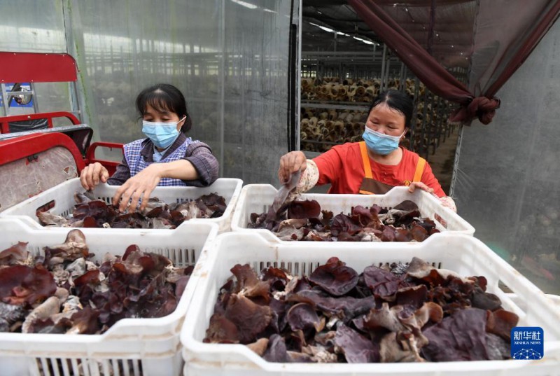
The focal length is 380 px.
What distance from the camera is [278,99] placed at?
451 centimetres

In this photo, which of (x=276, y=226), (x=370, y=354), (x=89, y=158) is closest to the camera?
(x=370, y=354)

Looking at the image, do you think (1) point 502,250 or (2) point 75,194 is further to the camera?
(1) point 502,250

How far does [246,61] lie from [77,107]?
7.70ft

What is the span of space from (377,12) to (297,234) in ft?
9.58

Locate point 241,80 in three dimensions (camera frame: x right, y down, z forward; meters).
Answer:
(-0.48, -1.35, 4.76)

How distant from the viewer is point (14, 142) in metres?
1.91

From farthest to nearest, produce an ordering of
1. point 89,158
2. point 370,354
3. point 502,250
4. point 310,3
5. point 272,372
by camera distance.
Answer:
point 310,3 → point 502,250 → point 89,158 → point 370,354 → point 272,372

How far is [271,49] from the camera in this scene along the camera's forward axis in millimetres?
4441

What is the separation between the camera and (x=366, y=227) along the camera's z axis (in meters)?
1.76

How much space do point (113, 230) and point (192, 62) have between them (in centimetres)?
394

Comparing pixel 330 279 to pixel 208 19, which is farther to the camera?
pixel 208 19

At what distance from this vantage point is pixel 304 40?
10477 millimetres

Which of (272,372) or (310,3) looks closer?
(272,372)

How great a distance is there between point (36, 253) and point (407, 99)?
214 centimetres

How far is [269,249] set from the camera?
56.1 inches

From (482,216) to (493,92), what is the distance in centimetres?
136

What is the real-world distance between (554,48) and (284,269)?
359 centimetres

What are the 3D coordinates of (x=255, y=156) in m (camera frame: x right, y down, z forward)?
(-0.32, -0.41, 4.98)

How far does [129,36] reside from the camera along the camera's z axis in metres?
5.17

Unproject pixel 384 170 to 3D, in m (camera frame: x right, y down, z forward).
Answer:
(0.67, -0.11, 2.44)

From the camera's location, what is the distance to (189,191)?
2.21 metres

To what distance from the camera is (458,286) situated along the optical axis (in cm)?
125
